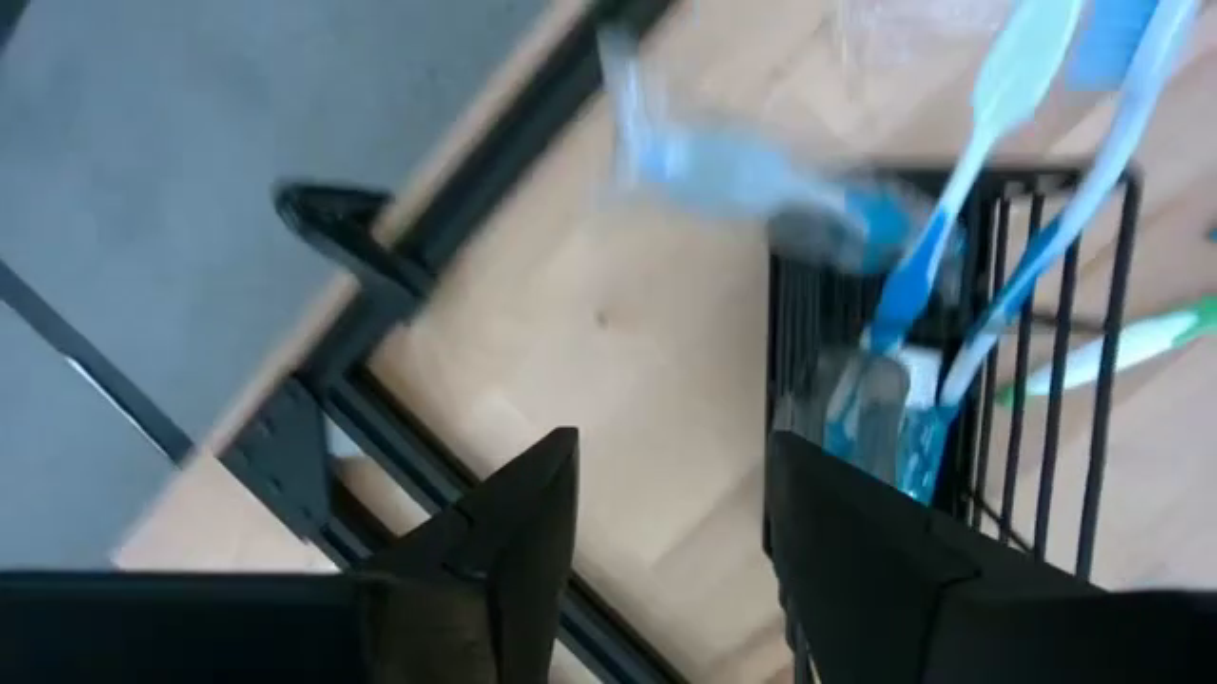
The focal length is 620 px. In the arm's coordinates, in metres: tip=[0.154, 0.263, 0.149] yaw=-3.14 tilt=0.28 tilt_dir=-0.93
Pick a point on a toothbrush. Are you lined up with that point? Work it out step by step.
Toothbrush: at (1160, 333)
Going straight down, the gripper lands at: (701, 345)
Error right in the image ≈ 0.177 m
Error up in the image ≈ 0.008 m
Image right, in the arm's axes = (cos(yaw), sin(yaw)) = (cos(-3.14), sin(-3.14)) = (-1.000, -0.002)
Image up, in the arm's axes = (-sin(yaw), cos(yaw)) = (0.002, -1.000)
Move = error right · image right + error up · image up = 0.177 · (-1.000, -0.002) + 0.008 · (0.002, -1.000) = (-0.177, -0.008) m
New position = tip + move = (0.154, 0.263) + (-0.177, -0.008) = (-0.023, 0.255) m
Distance to move = √((-0.177)² + (-0.008)²) = 0.177 m
Lined up (within 0.02 m)? 0.177 ≥ 0.02, so no
